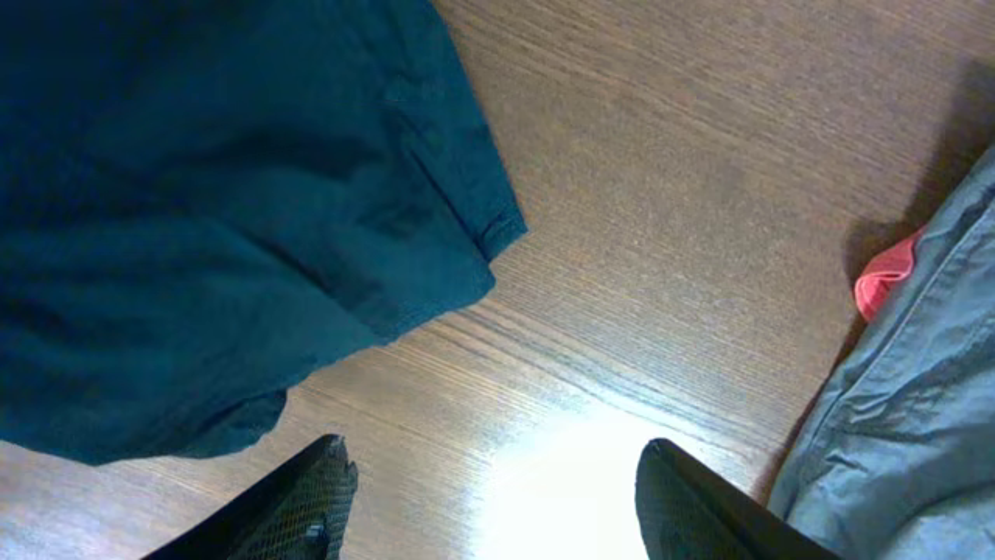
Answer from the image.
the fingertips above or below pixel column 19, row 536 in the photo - above
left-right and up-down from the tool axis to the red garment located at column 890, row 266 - right: 23 cm, then down: 4 cm
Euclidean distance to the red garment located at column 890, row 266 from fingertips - 31 cm
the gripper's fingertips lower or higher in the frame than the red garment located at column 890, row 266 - lower
